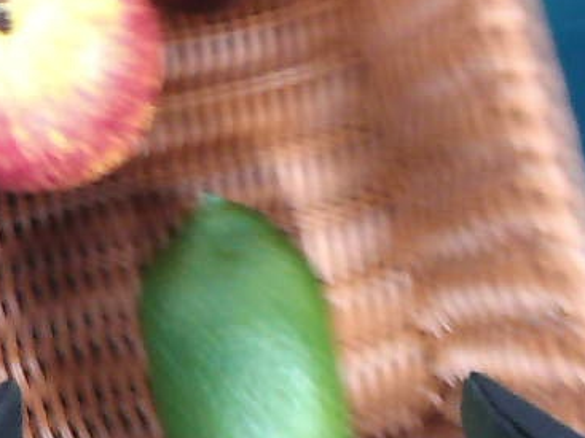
The avocado located at 246,391 and the wicker basket located at 472,238 differ in distance from the gripper's fingertips, and the farther object is the wicker basket.
In image coordinates, the gripper lies on the following side of the red apple located at 11,45: right.
the on-screen vertical direction for getting the wicker basket located at 472,238 to the red apple located at 11,45 is up
